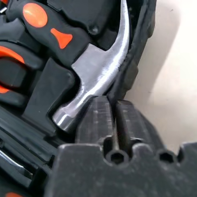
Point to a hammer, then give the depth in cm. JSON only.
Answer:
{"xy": [101, 69], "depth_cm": 10.8}

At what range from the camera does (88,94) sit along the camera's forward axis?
108 mm

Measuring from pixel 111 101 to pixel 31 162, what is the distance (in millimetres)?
66

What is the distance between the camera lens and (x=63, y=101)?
0.123 metres

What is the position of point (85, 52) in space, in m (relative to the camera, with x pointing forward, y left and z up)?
(0.123, 0.010, 0.035)

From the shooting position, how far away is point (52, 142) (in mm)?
94

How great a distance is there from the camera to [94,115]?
0.220 feet

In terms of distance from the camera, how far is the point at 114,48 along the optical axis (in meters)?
0.102

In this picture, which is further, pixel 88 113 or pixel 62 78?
pixel 62 78

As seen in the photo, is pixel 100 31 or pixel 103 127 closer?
pixel 103 127

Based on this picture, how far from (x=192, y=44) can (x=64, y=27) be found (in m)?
0.097

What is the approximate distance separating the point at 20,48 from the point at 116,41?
0.290ft

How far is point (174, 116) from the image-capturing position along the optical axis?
0.111m

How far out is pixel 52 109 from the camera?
4.76 inches

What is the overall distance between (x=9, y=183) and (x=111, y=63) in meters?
0.117

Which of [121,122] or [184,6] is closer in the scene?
[121,122]

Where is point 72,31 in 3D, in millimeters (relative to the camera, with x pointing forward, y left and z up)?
(127, 20, 52)

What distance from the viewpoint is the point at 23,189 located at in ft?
0.404
